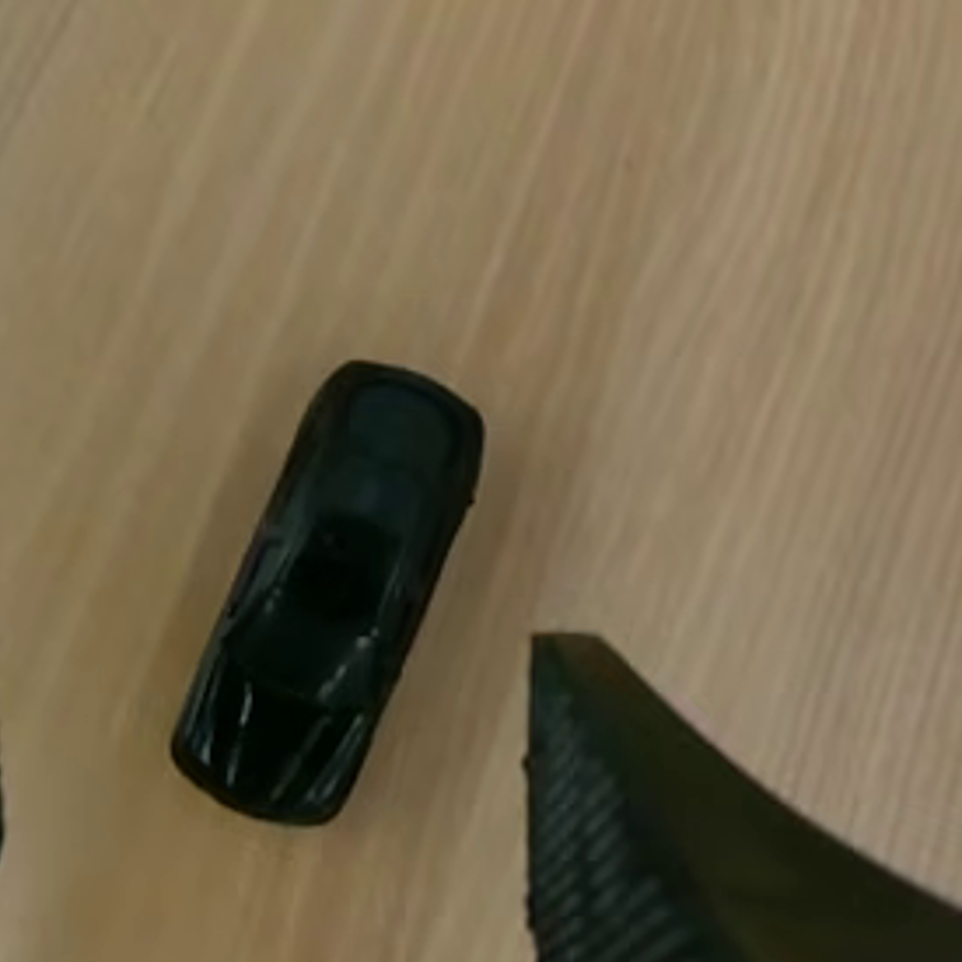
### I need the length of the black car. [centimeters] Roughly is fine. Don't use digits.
Seven centimetres

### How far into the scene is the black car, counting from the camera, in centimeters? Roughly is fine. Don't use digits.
Nineteen centimetres

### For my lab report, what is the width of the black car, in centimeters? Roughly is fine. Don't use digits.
Three centimetres

